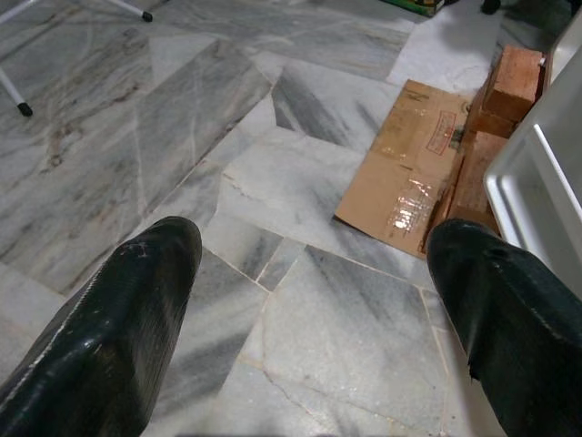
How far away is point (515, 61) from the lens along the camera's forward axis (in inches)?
35.83

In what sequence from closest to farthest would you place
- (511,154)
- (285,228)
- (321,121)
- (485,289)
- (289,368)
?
(485,289) → (511,154) → (289,368) → (285,228) → (321,121)

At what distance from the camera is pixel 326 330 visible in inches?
29.27

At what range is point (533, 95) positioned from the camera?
0.841 metres

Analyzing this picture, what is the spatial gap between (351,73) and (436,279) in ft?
3.940

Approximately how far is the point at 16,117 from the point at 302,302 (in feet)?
3.270

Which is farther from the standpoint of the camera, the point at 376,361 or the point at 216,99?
the point at 216,99

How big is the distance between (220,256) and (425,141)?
2.086 feet

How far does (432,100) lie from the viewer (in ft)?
3.660

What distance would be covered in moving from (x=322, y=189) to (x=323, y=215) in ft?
0.248

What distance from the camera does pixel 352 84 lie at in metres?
1.155

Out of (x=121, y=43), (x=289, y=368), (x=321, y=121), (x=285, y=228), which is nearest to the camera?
(x=289, y=368)

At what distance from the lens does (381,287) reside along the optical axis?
0.795 m

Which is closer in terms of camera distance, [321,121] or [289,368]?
[289,368]

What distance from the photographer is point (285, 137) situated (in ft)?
3.370

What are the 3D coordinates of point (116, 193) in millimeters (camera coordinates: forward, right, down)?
(927, -446, -62)

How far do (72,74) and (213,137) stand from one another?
0.566 m

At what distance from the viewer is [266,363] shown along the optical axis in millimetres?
709

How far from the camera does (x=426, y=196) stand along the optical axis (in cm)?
91.9

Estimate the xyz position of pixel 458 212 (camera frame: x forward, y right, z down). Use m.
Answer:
(0.694, 0.310, -0.011)

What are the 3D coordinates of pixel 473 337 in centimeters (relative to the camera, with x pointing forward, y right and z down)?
(7.8, 3.8, 2.5)

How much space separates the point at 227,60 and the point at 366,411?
1090mm

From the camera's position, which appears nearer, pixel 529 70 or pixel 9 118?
pixel 529 70
